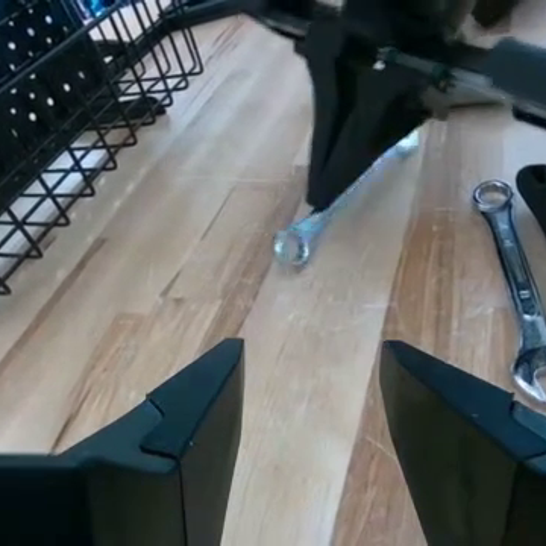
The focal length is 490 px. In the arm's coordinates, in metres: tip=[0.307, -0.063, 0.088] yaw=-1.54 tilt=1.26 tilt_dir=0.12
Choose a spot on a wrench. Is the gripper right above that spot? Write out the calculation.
Wrench: at (522, 288)
Where the gripper would land: (367, 526)
Error right in the picture ≈ 0.079 m
Error up in the picture ≈ 0.082 m
Picture right, in the arm's axes = (cos(yaw), sin(yaw)) = (cos(-1.54), sin(-1.54)) = (0.031, -1.000)
Picture up, in the arm's axes = (-sin(yaw), cos(yaw)) = (1.000, 0.031)
Move = error right · picture right + error up · picture up = 0.079 · (0.031, -1.000) + 0.082 · (1.000, 0.031) = (0.084, -0.076) m
Target = tip + move = (0.307, -0.063) + (0.084, -0.076) = (0.391, -0.139) m
Distance to move = √(0.084² + (-0.076)²) = 0.113 m
Lined up (within 0.02 m)? 0.113 ≥ 0.02, so no
